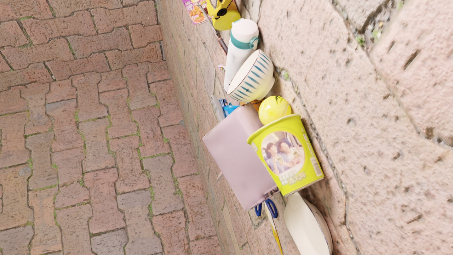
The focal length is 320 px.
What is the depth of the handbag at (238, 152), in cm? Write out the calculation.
Edge pixels: (224, 118), (269, 196)
Physical size parallel to the image plane ~ 20.1 cm
Size in pixels = sqrt((269 - 224)**2 + (196 - 118)**2) = 90 px
Depth = focal length * physical size / size in pixels = 320 * 20.1 / 90 = 71.5 cm
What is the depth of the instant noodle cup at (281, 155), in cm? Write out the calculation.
Edge pixels: (270, 122), (301, 189)
Physical size parallel to the image plane ~ 13.4 cm
Size in pixels = sqrt((301 - 270)**2 + (189 - 122)**2) = 74 px
Depth = focal length * physical size / size in pixels = 320 * 13.4 / 74 = 57.9 cm
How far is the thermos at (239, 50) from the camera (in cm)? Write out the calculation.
Edge pixels: (239, 18), (227, 90)
Physical size parallel to the image plane ~ 17.7 cm
Size in pixels = sqrt((239 - 227)**2 + (90 - 18)**2) = 73 px
Depth = focal length * physical size / size in pixels = 320 * 17.7 / 73 = 77.6 cm
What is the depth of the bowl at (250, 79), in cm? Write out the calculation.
Edge pixels: (267, 55), (235, 100)
Physical size parallel to the image plane ~ 11.5 cm
Size in pixels = sqrt((267 - 235)**2 + (100 - 55)**2) = 55 px
Depth = focal length * physical size / size in pixels = 320 * 11.5 / 55 = 66.9 cm
